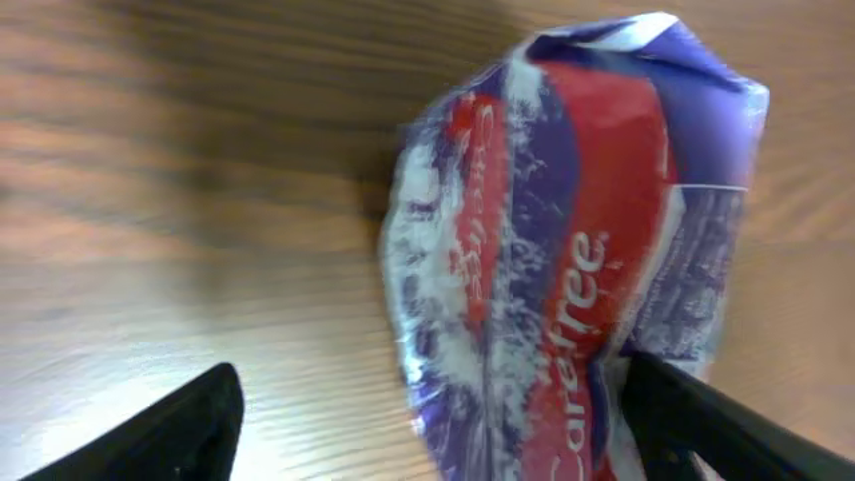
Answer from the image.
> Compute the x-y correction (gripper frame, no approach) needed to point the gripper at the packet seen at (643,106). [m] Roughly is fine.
Right 0.05 m; up 0.06 m.
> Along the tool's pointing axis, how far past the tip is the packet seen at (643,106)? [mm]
Around 24 mm.
